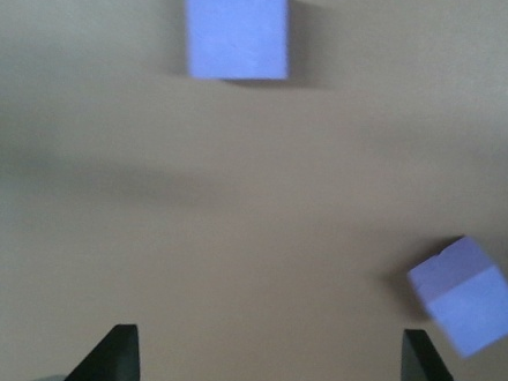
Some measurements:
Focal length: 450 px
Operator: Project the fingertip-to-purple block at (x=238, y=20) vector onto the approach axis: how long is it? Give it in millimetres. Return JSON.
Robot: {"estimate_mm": 140}
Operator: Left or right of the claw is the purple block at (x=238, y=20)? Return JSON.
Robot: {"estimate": "left"}
